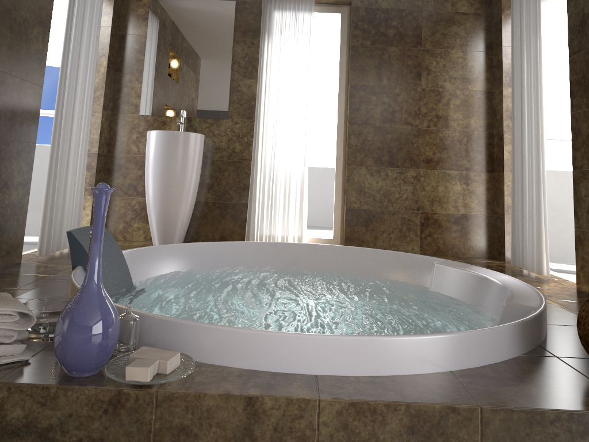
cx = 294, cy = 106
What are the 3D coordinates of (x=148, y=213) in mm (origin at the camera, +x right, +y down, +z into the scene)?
(-1143, 840, 3898)

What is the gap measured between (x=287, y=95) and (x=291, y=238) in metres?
1.22

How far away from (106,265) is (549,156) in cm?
344

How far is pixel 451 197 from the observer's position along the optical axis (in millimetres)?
4246

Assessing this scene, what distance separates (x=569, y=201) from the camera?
3.86 metres

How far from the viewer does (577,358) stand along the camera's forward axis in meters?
1.35

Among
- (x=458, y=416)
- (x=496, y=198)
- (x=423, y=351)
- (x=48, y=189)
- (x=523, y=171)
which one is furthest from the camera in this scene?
(x=496, y=198)

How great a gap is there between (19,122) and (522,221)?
3.40 meters

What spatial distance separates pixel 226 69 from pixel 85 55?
1191 millimetres

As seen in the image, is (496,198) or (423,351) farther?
(496,198)

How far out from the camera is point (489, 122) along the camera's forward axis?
434cm

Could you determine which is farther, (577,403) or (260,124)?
(260,124)

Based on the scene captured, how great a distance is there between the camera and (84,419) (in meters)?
1.01

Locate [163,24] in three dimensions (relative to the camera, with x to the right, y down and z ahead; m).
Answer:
(-1.17, -0.73, 4.44)

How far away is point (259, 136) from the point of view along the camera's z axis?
168 inches

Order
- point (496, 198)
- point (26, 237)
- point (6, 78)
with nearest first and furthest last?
point (6, 78), point (26, 237), point (496, 198)

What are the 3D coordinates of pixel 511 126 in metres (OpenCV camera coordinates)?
(1.81, 0.16, 4.14)

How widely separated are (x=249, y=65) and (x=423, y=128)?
1.62m

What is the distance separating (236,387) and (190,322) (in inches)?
8.6

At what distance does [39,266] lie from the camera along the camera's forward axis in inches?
114

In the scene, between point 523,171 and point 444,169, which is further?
point 444,169

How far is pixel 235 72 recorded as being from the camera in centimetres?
439

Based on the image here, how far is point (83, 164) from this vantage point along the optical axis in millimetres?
3682
